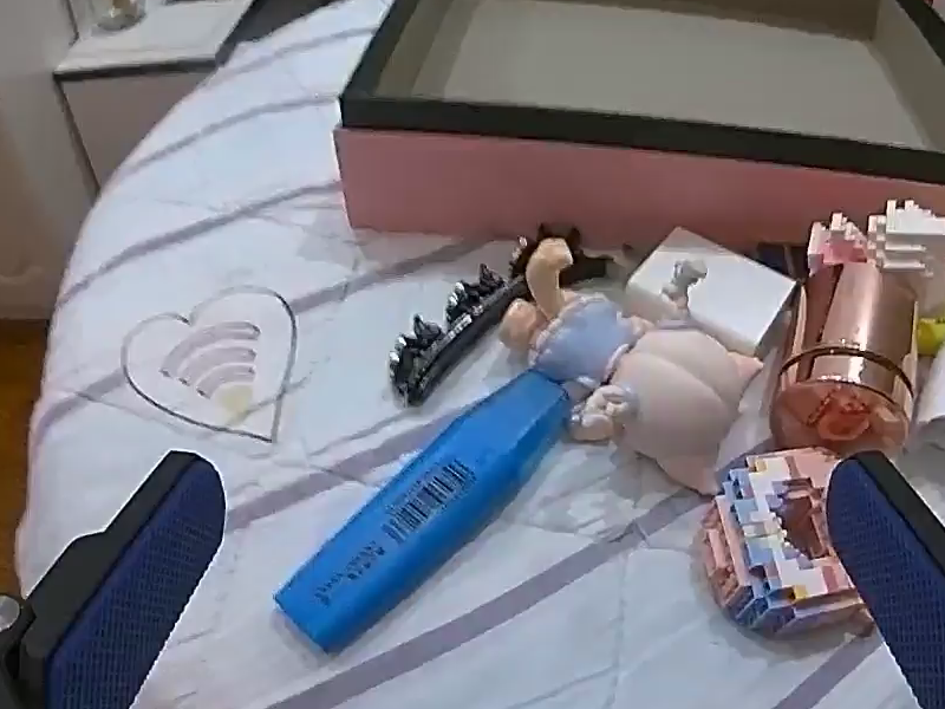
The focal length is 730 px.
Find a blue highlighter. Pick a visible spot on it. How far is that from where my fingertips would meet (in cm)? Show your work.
Where the fingertips would meet: at (517, 438), depth ≈ 13.1 cm
Blue highlighter: at (474, 469), depth ≈ 19.4 cm
Ahead = object depth − fingertip depth = 19.4 − 13.1 = 6.3 cm
Right of the fingertips ≈ -1.2 cm
Down from the fingertips ≈ 2.6 cm
Distance = √(ahead² + right² + down²) = √(6.3² + (-1.2)² + 2.6²) = 6.9 cm
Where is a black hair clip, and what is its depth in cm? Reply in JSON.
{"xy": [428, 352], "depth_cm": 22.9}
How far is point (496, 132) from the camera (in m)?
0.253
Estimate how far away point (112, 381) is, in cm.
22.3
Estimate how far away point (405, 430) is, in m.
0.217
